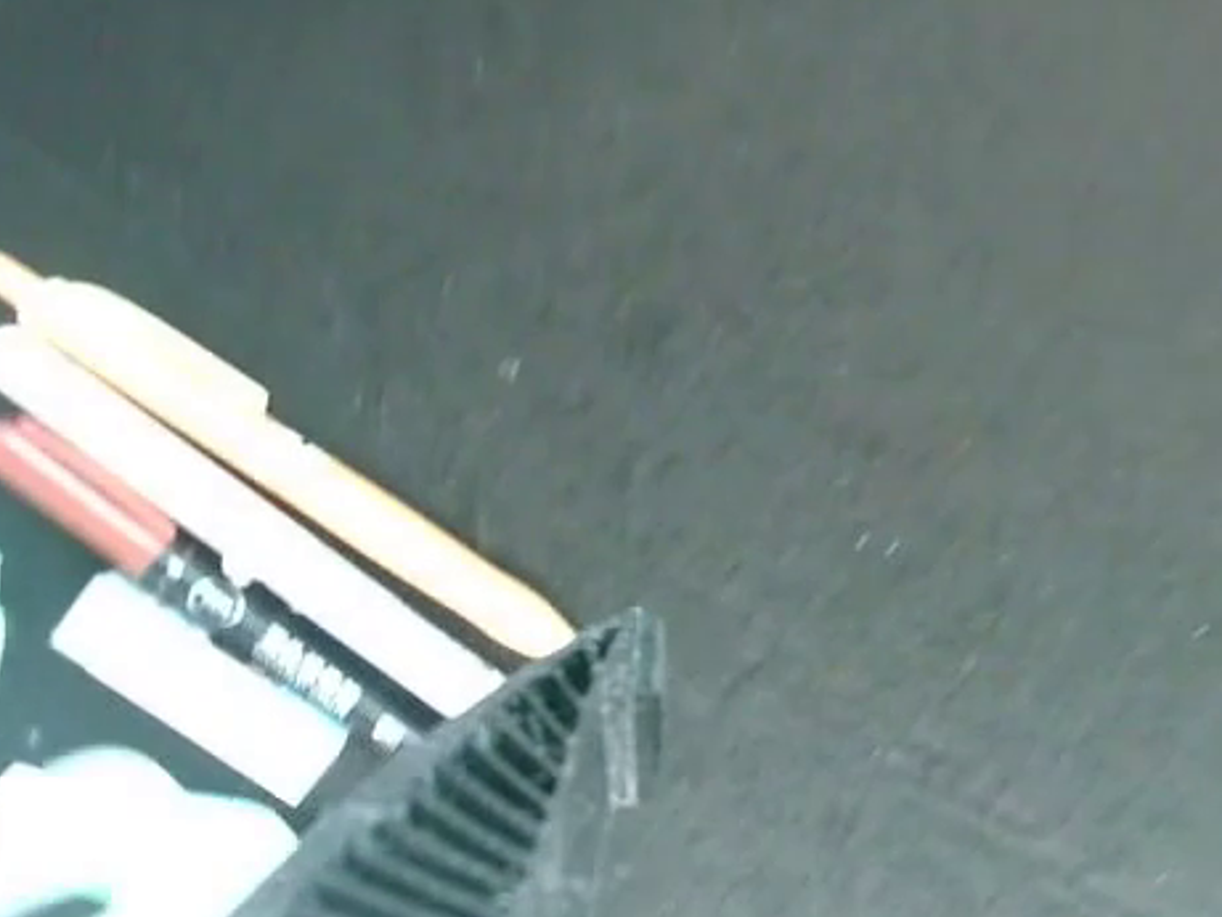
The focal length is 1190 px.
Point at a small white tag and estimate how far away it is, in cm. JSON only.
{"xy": [141, 650], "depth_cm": 26.0}
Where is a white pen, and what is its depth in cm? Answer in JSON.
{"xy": [263, 547], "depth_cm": 25.9}
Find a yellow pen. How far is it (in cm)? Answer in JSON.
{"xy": [165, 372], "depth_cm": 26.2}
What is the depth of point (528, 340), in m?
0.276
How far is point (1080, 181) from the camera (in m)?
0.298
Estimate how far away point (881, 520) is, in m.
0.291
